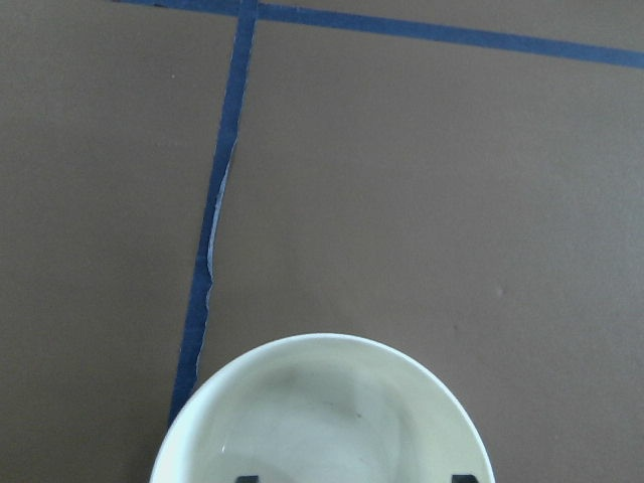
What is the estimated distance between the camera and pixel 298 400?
8.18 inches

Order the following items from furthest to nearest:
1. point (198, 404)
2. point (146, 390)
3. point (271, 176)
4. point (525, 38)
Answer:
point (525, 38), point (271, 176), point (146, 390), point (198, 404)

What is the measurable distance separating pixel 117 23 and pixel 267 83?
8.3cm

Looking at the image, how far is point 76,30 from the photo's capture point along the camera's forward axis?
0.237m

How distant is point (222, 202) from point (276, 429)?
0.348 ft

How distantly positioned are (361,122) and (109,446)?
0.188 metres

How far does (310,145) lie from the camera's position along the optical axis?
9.09 inches

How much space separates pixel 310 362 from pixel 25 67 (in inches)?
7.94

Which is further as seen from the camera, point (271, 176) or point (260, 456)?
point (271, 176)

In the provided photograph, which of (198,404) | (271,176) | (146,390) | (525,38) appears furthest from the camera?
(525,38)

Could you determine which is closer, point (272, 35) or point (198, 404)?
point (198, 404)

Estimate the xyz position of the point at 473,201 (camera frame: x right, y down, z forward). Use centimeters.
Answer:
(7.4, -2.1, 22.9)

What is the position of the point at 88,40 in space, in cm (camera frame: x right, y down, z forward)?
(-11.9, -10.3, 23.6)

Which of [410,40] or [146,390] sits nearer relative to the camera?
[146,390]

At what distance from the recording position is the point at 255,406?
0.205m

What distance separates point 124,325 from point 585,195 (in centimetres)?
22.9

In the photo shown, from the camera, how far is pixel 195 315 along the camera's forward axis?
0.213m

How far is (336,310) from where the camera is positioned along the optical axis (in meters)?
0.216

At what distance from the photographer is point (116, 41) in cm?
23.7

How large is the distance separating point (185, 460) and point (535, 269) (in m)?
0.178

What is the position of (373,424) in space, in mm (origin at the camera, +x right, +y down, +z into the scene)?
(23, 80, 207)

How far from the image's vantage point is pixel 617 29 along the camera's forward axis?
0.824ft

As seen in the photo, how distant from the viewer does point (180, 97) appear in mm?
233
